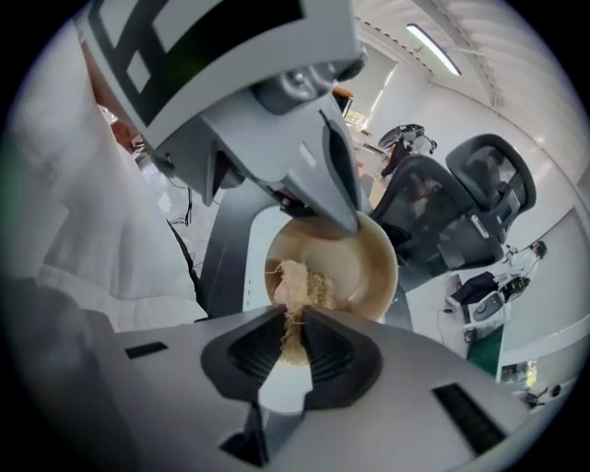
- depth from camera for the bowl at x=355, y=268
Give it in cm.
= 13.1
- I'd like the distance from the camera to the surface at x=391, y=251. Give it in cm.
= 10.8
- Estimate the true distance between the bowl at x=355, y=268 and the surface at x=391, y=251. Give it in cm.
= 3.9
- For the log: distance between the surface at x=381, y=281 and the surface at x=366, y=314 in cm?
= 3.3
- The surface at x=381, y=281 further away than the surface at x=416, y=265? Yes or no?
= No
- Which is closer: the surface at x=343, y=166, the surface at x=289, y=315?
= surface at x=289, y=315
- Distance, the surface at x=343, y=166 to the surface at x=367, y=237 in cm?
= 6.9
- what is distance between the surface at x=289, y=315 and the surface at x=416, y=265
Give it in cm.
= 23.7
